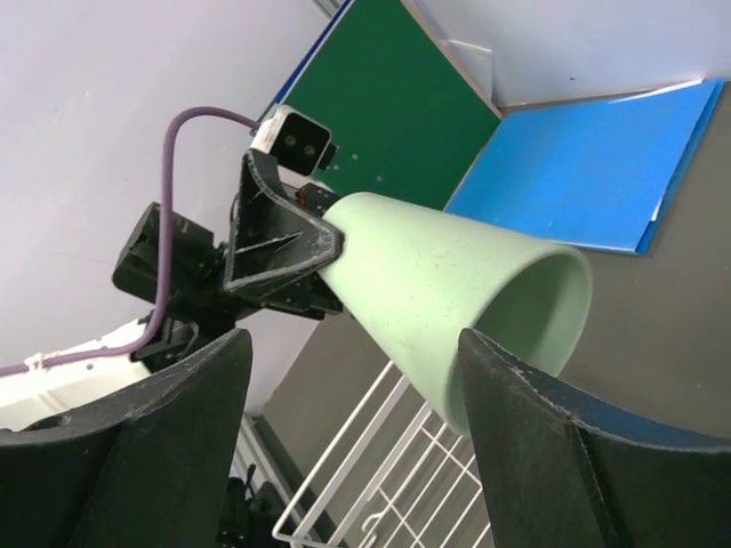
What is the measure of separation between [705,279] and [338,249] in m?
0.388

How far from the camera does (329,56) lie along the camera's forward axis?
0.612 meters

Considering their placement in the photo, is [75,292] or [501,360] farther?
[75,292]

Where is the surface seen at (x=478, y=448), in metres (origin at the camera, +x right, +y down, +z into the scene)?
(0.032, 0.048, 0.125)

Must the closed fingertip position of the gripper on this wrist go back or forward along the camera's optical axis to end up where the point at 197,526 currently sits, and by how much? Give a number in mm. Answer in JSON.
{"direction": "back", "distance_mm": 50}

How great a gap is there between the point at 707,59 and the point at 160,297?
0.624 m

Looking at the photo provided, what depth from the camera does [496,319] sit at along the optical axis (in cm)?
22.7

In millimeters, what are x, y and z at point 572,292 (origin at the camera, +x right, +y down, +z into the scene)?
(93, 7, 200)

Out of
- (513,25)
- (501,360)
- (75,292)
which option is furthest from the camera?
(75,292)

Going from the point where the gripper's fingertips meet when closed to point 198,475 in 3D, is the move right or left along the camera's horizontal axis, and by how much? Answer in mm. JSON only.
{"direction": "left", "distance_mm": 34}

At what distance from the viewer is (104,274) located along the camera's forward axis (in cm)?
72.1

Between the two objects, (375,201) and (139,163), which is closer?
(375,201)

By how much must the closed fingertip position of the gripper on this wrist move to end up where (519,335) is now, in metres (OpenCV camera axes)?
(0.079, 0.008, 0.071)

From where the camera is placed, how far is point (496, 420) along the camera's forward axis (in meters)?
0.109

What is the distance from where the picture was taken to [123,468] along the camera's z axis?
0.223 ft

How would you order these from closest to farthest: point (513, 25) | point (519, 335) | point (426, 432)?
point (519, 335) < point (426, 432) < point (513, 25)

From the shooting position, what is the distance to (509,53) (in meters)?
0.667

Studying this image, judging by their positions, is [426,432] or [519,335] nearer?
[519,335]

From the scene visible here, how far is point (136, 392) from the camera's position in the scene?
91 millimetres

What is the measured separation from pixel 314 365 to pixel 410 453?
0.291 m

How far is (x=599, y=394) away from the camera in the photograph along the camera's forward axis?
0.434 meters

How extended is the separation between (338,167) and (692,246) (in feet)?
1.449

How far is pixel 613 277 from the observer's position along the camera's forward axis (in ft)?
1.586

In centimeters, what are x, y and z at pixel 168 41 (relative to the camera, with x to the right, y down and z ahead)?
(-30.6, -36.7, 68.9)

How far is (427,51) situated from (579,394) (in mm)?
697

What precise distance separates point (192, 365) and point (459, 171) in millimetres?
709

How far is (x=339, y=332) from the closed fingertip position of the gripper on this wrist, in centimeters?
65.0
